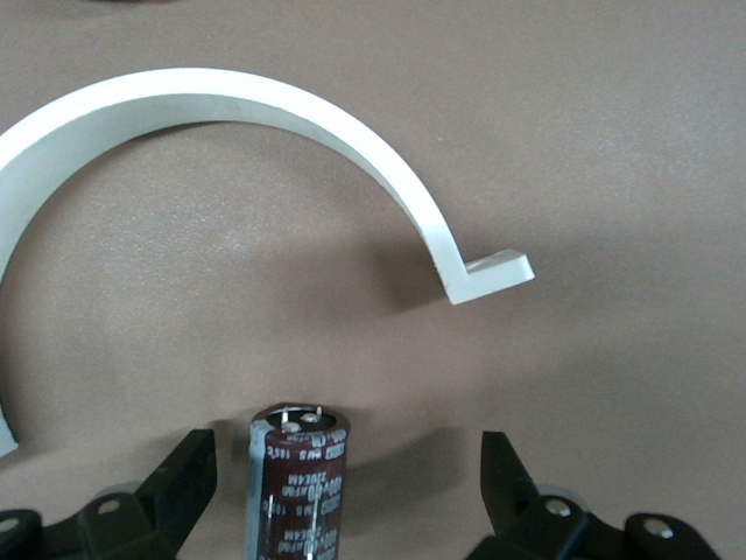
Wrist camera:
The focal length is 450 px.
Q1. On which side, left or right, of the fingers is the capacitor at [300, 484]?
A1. Left.

